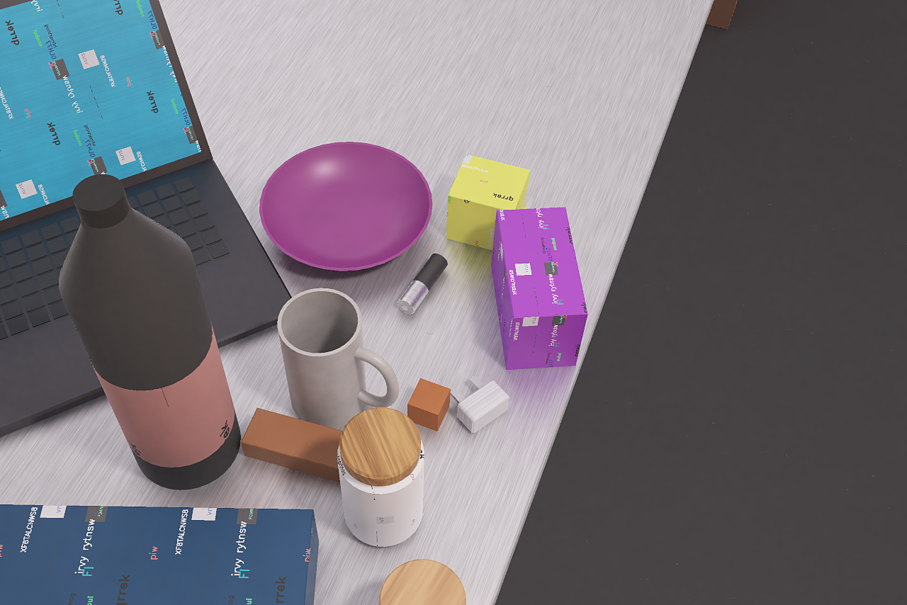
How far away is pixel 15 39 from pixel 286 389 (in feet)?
1.340

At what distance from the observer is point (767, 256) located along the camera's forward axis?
6.428 feet

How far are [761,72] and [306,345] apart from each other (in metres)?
1.708

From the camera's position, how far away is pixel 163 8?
1205 millimetres

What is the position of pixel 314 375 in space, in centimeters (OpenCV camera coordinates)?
(-11.0, 5.7, 80.9)

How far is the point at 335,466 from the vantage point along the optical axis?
2.723 ft

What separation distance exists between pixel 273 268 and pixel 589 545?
84.5 cm

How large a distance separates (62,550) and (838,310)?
152.6 centimetres

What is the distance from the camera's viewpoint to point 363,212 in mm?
1021

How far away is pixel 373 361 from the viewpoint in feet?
2.647

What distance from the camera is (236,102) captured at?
3.658 feet

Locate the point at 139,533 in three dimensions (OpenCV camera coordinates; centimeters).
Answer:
(-23.0, 17.0, 75.1)

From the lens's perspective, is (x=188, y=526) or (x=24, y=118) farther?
(x=24, y=118)

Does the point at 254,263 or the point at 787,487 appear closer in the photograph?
the point at 254,263

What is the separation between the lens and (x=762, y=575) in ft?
5.171

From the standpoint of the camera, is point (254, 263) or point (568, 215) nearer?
point (254, 263)

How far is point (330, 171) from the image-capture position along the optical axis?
1041mm
